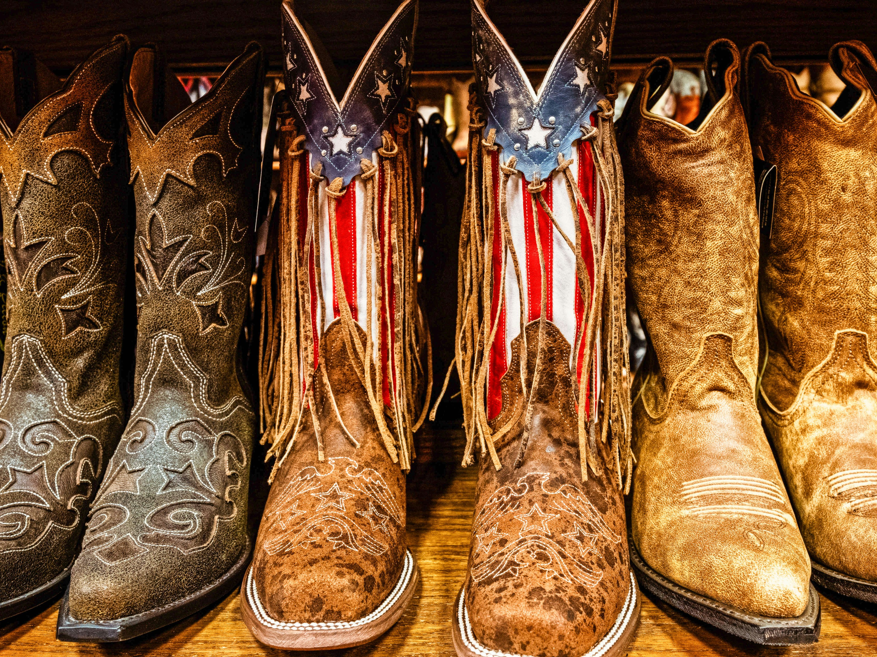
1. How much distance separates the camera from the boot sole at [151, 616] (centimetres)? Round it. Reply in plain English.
The boot sole at [151, 616] has a depth from the camera of 37 cm.
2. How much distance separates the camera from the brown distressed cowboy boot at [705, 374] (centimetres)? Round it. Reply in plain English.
The brown distressed cowboy boot at [705, 374] has a depth from the camera of 47 cm.
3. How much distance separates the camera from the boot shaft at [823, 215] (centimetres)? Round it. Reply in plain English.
The boot shaft at [823, 215] has a depth from the camera of 47 cm.
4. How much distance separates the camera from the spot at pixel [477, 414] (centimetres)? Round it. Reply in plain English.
The spot at pixel [477, 414] has a depth from the camera of 45 cm.
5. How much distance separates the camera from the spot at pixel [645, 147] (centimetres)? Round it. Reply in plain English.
The spot at pixel [645, 147] has a depth from the camera of 45 cm.
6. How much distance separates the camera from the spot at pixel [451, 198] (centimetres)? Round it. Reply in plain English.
The spot at pixel [451, 198] has a depth from the camera of 58 cm.
